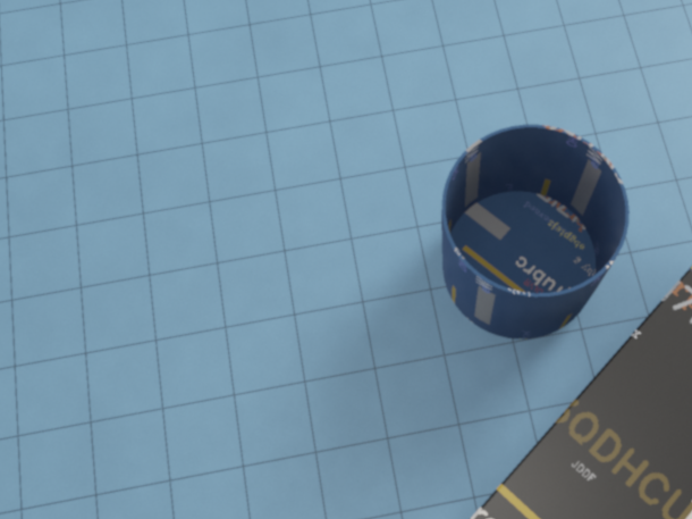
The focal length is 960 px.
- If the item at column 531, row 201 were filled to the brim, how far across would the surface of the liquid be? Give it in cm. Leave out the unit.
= 5.5
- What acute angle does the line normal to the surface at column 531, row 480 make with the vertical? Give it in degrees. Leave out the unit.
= 0
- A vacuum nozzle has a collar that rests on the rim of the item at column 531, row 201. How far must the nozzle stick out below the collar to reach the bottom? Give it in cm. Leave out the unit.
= 4.6
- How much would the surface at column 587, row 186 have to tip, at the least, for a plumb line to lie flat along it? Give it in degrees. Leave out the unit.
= 2
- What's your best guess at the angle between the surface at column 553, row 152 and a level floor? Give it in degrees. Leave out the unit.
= 89
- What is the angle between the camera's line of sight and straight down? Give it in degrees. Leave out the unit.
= 21
